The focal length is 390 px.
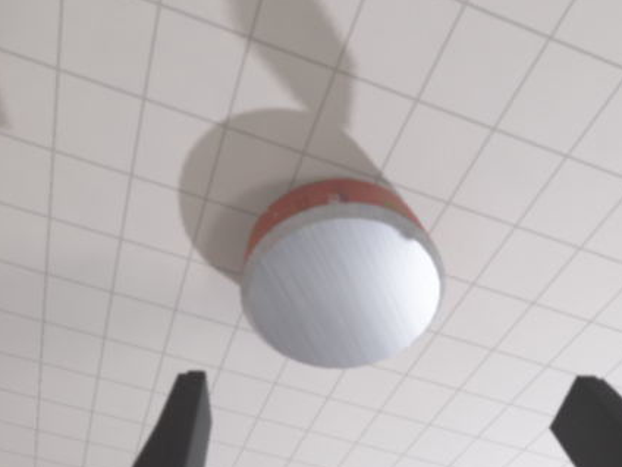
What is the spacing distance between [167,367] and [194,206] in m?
0.109

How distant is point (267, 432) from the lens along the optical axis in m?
0.256

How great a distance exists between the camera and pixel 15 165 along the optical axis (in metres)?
0.162

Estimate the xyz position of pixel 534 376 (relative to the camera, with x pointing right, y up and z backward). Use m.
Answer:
(0.126, -0.082, -0.239)

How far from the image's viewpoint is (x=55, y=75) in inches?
5.77

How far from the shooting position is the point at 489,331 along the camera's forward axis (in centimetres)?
22.1

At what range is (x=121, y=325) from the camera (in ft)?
0.681

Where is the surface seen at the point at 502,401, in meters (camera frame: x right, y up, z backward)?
(0.113, -0.102, -0.249)

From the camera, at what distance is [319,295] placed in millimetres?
161

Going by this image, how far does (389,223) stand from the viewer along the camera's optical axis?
14.8 centimetres

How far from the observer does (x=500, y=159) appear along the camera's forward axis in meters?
0.175

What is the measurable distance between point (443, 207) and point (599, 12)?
84 millimetres
